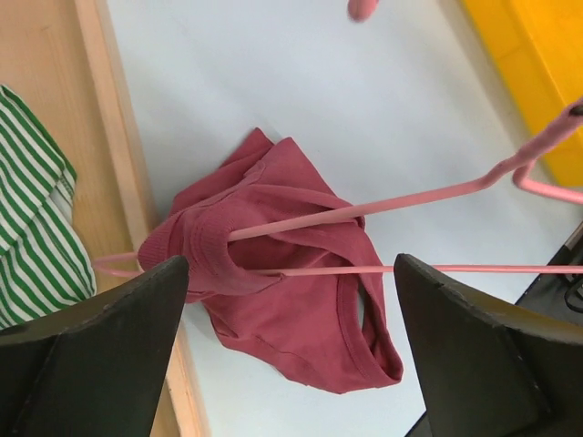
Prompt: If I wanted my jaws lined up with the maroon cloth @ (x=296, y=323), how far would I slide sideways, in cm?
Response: right by 0.4 cm

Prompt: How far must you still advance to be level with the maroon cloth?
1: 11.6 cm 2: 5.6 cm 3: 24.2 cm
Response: 2: 5.6 cm

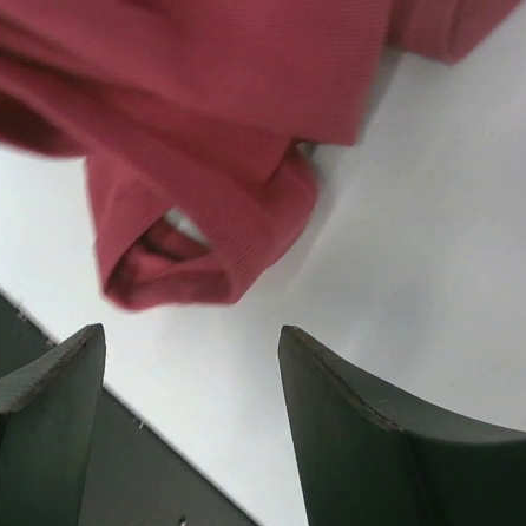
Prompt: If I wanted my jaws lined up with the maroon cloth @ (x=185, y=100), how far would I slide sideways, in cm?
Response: left by 0.2 cm

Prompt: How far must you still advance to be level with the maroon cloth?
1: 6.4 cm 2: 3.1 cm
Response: 1: 6.4 cm

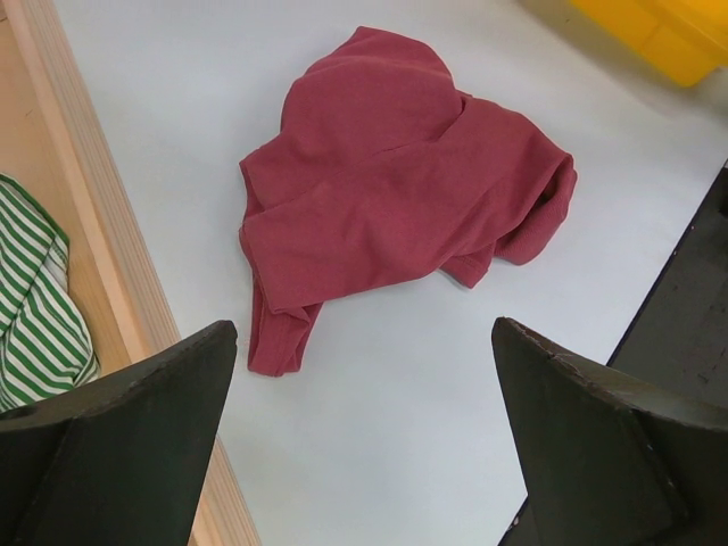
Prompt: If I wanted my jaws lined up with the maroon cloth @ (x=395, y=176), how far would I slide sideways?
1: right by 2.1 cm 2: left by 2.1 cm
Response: 1: right by 2.1 cm

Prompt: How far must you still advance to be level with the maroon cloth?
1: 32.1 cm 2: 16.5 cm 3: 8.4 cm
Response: 2: 16.5 cm

